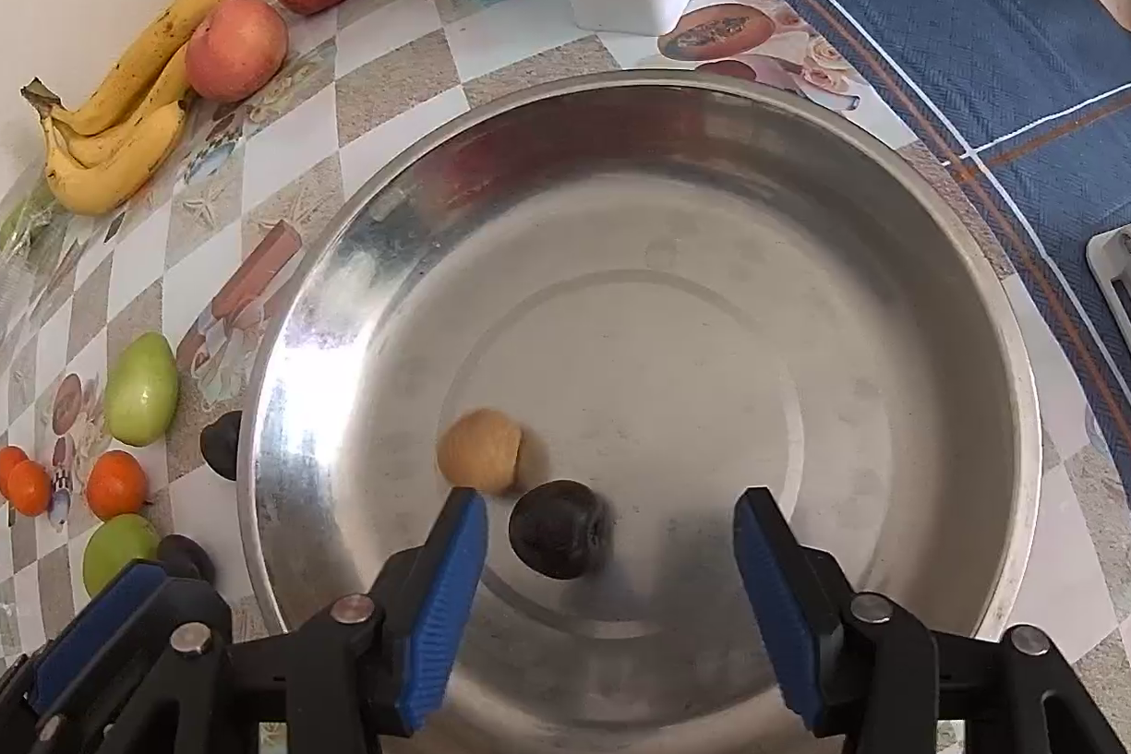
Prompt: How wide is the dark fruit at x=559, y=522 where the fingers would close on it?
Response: About 2.6 cm across.

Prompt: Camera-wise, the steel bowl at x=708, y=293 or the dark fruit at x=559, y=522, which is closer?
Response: The dark fruit is closer.

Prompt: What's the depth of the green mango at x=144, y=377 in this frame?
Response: I'd estimate 18.7 cm.

